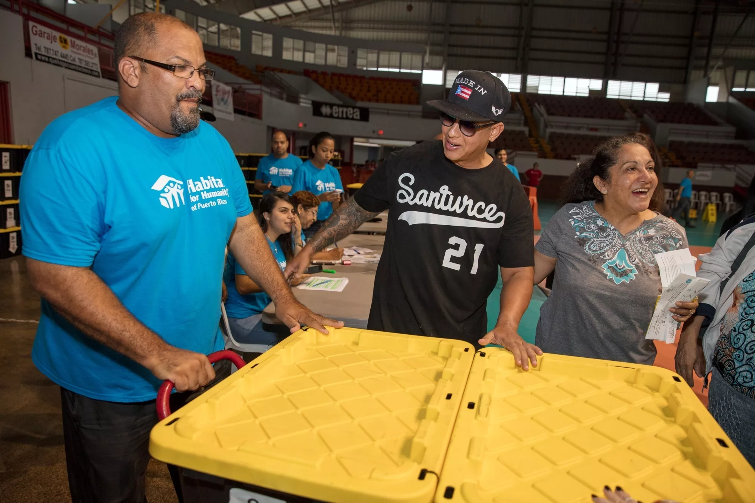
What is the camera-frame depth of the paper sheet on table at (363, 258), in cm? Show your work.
Edges: (350, 258), (379, 258)
Real size across the line of sight: about 25.1 cm
Size in the image = 379 - 350 = 29 px
Focal length: about 470 px
Depth = focal length * real size / size in the image = 470 * 25.1 / 29 = 406.8 cm
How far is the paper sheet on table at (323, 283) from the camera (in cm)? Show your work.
Edges: (301, 283), (346, 285)
Real size across the line of sight: about 30.7 cm
Size in the image = sqrt((346 - 301)^2 + (285 - 283)^2) = 45 px
Depth = focal length * real size / size in the image = 470 * 30.7 / 45 = 320.6 cm
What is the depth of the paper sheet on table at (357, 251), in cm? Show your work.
Edges: (344, 254), (375, 250)
Real size across the line of sight: about 28.5 cm
Size in the image = sqrt((375 - 344)^2 + (254 - 250)^2) = 31 px
Depth = focal length * real size / size in the image = 470 * 28.5 / 31 = 432.1 cm
